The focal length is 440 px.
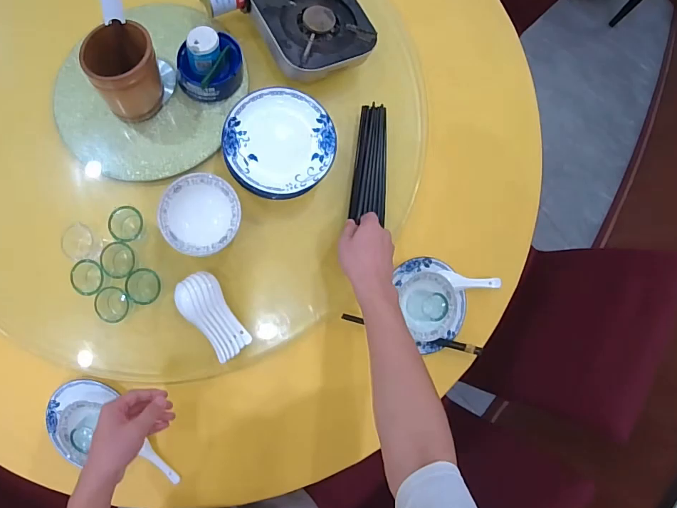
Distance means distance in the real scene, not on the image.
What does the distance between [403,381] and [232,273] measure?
1.081 ft

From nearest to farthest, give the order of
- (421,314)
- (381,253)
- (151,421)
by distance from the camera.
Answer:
(151,421) < (381,253) < (421,314)

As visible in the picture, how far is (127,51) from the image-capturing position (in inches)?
19.91

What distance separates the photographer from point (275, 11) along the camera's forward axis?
61.1cm

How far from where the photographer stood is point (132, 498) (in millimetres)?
622

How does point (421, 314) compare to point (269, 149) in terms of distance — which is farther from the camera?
point (421, 314)

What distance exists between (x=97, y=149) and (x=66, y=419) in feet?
1.44

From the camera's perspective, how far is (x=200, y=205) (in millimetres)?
564

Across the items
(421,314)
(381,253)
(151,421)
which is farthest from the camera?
(421,314)

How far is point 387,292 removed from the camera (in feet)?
1.76

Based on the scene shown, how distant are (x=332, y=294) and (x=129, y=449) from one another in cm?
39.2

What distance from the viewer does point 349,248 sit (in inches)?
22.50

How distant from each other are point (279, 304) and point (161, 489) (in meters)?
0.38

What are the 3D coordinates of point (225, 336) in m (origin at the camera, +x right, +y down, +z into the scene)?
(-0.165, 0.122, 0.626)

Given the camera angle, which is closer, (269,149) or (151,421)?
(151,421)

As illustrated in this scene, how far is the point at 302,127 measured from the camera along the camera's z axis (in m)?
0.62

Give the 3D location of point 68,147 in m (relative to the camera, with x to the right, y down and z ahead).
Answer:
(-0.434, -0.180, 0.606)

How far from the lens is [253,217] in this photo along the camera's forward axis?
680 millimetres

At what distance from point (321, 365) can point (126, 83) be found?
0.52 m

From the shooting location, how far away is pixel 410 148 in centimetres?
75.1

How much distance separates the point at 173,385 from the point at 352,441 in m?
0.32

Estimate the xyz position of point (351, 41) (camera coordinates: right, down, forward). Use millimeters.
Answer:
(31, -337, 646)
